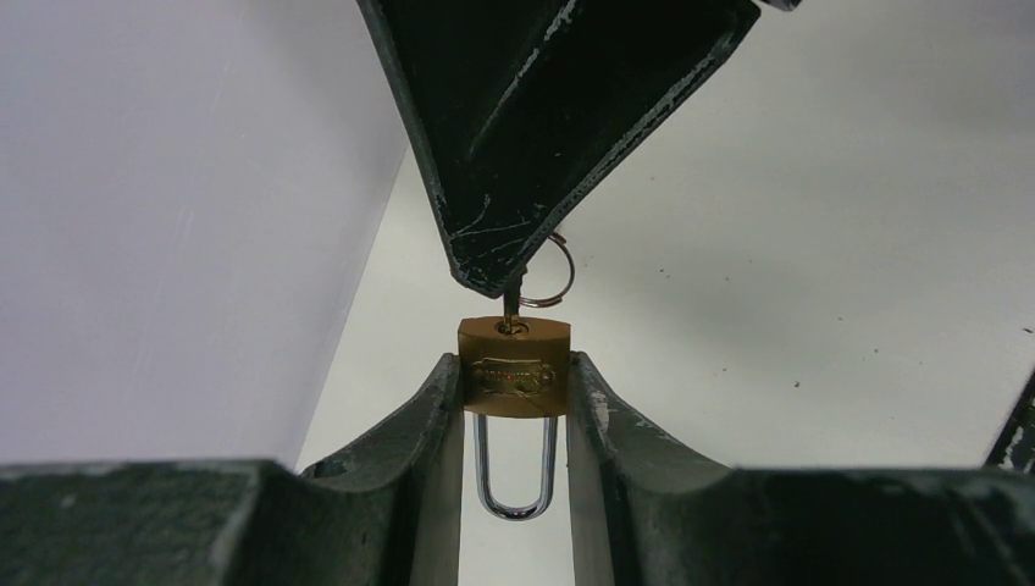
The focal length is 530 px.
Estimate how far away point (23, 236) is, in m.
0.556
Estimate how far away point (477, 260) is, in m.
0.122
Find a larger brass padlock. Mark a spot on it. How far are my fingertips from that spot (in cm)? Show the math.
Where the fingertips would meet: pixel (518, 360), depth ≈ 14.9 cm
Larger brass padlock: pixel (515, 359), depth ≈ 13.8 cm
Ahead = object depth - fingertip depth = 13.8 - 14.9 = -1.1 cm
Right of the fingertips ≈ -0.1 cm
Down from the fingertips ≈ -0.2 cm
Distance = √(ahead² + right² + down²) = √((-1.1)² + (-0.1)² + (-0.2)²) = 1.1 cm
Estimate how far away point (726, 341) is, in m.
0.382
